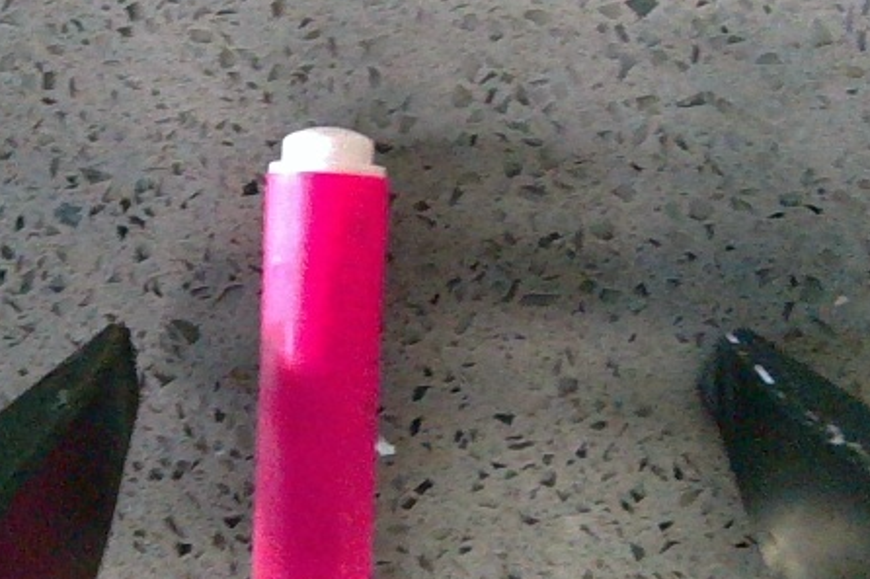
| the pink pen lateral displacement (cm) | left 1.1 |
